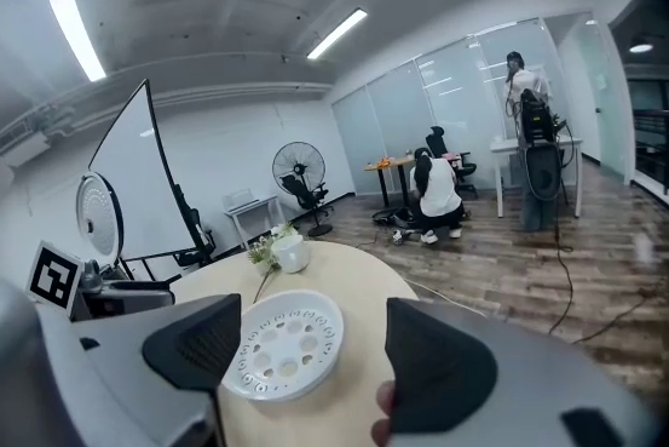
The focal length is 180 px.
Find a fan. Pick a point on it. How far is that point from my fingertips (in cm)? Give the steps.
Where the fingertips would meet: at (302, 295), depth ~ 10.7 cm
Fan: at (299, 159), depth ~ 261.2 cm
Forward = object depth - fingertip depth = 261.2 - 10.7 = 250.5 cm
Right of the fingertips ~ -20.4 cm
Down from the fingertips ~ -79.2 cm
Straight-line distance = sqrt(forward**2 + right**2 + down**2) = sqrt(250.5**2 + (-20.4)**2 + (-79.2)**2) = 263.5 cm
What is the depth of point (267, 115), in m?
3.432
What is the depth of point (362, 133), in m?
3.785
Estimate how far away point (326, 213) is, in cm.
362.1
